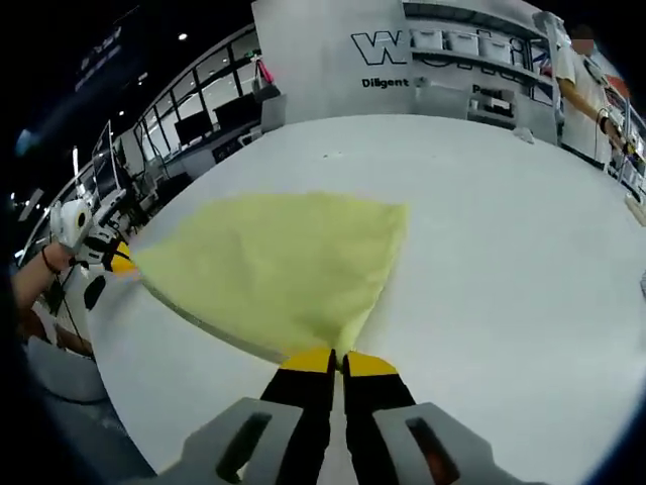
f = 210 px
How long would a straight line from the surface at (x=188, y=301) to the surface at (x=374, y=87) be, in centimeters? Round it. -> 267 centimeters.
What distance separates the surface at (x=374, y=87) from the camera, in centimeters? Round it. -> 188 centimeters.
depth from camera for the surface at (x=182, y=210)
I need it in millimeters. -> 408 millimeters.
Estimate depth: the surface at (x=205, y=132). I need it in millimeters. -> 2190 millimeters.
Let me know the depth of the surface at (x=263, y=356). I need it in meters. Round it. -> 0.15 meters.
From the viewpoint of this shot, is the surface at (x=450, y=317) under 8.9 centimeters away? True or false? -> False.
